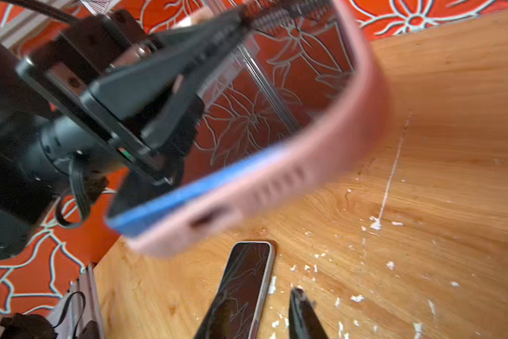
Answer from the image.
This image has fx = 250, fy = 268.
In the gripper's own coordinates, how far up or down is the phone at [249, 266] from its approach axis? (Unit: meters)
The gripper should go 0.176 m down.

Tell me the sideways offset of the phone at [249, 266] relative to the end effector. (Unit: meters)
That's 0.011 m left.

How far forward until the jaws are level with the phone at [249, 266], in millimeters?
Estimated 172 mm.

